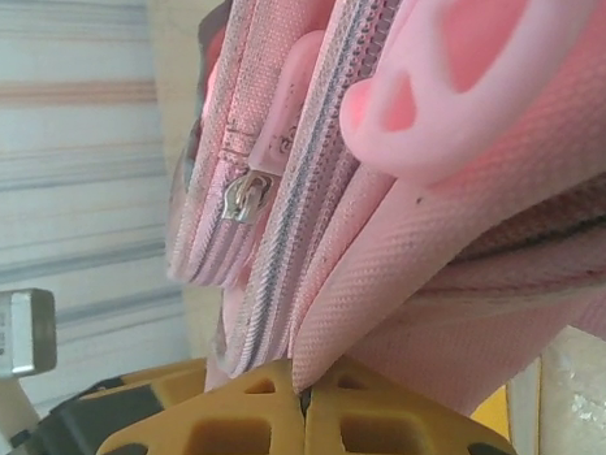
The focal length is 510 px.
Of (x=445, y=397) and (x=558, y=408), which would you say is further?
(x=558, y=408)

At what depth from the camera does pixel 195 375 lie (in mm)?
223

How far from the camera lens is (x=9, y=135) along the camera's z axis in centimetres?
62.7

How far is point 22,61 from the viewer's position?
2.055 ft

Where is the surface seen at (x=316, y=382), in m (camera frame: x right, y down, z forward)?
(0.002, 0.024, 0.081)

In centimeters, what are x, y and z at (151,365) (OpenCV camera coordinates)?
(-21.8, 19.9, 74.9)

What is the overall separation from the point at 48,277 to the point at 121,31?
0.342 metres

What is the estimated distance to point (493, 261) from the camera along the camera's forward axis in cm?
7.6

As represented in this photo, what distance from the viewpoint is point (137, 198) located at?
0.715 meters

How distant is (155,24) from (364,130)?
653 millimetres

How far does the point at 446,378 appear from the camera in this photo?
98 mm

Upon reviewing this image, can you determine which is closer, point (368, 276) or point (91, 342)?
point (368, 276)

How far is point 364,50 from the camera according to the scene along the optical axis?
0.071m

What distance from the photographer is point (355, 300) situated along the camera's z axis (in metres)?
0.072

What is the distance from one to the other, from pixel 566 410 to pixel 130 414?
0.621 ft

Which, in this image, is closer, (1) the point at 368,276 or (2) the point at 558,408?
(1) the point at 368,276

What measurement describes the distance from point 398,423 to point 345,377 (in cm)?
1.3

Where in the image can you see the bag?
(516, 190)
